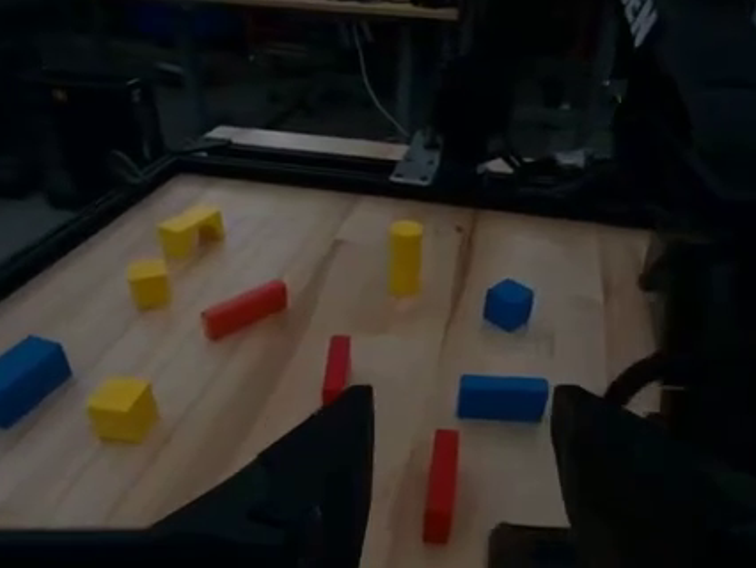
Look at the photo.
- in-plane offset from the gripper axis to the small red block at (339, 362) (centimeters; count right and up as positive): [-6, -12]
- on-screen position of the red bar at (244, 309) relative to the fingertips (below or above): above
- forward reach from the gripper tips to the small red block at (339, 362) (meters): 0.28
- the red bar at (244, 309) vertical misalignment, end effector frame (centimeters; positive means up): -10
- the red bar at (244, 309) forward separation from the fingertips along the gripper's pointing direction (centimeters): 35
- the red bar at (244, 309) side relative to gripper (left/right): left
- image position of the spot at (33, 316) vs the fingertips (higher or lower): higher
